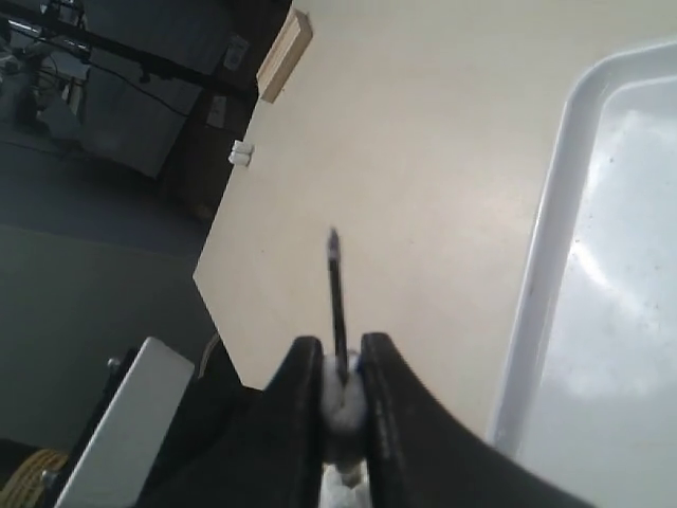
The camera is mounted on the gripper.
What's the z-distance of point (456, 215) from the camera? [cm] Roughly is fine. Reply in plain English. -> 36 cm.
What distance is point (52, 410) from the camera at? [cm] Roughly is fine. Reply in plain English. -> 141 cm.
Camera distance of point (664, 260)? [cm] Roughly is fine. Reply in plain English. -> Roughly 24 cm.
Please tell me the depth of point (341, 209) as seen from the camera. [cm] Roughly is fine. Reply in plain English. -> 49 cm.
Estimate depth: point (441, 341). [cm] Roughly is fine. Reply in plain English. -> 35 cm.
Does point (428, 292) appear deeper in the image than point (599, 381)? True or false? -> True.
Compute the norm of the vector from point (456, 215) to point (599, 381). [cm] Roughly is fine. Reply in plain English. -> Close to 14 cm.
